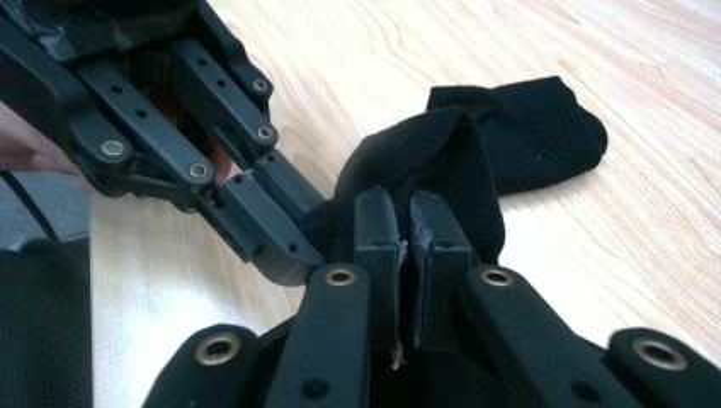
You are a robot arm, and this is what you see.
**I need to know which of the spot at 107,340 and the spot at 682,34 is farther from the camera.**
The spot at 682,34 is deeper.

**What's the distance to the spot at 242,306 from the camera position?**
Approximately 18.2 cm.

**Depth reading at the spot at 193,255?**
Around 19.8 cm.

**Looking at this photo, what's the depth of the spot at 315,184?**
Approximately 22.5 cm.

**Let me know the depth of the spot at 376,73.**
I'd estimate 28.7 cm.

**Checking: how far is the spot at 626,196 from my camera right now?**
21.7 cm from the camera.

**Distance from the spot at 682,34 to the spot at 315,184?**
Roughly 34.1 cm.

